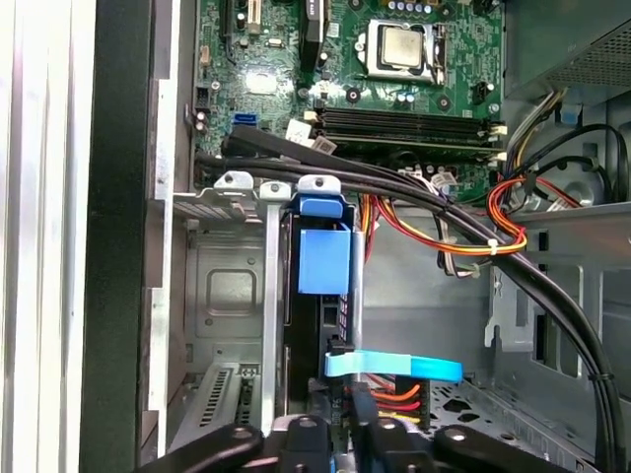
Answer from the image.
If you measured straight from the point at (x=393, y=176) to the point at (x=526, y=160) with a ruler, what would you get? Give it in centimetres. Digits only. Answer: 13.6
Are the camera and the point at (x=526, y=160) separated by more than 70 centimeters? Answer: No
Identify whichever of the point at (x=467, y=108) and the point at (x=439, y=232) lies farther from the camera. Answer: point at (x=467, y=108)
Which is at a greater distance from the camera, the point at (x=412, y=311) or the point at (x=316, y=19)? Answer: point at (x=412, y=311)
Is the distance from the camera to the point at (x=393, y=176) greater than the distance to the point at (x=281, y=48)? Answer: No
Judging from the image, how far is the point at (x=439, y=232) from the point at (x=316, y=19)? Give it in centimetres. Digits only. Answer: 15.5
